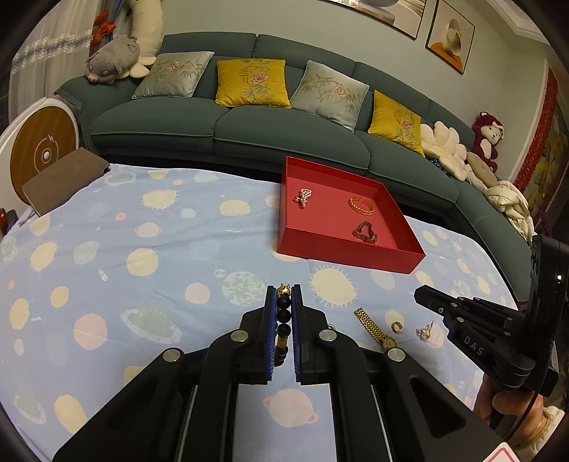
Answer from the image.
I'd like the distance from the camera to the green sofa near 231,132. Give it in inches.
31.9 inches
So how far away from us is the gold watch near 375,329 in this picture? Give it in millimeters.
249 millimeters
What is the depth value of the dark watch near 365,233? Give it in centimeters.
39.6 centimeters
